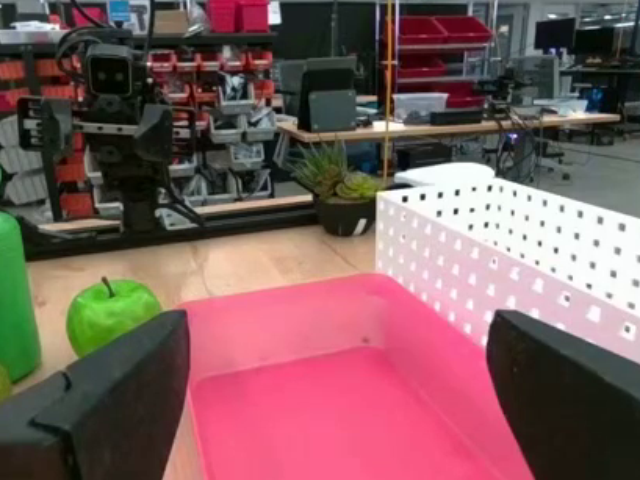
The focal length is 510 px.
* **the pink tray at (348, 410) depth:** 14.8 inches
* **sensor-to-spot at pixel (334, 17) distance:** 184.2 inches
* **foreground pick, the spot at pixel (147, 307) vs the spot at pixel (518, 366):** The spot at pixel (518, 366)
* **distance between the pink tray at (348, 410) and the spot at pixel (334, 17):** 189.8 inches
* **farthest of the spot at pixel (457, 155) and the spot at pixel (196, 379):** The spot at pixel (457, 155)
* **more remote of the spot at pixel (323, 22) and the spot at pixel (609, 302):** The spot at pixel (323, 22)
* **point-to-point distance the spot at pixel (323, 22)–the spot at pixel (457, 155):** 79.6 inches
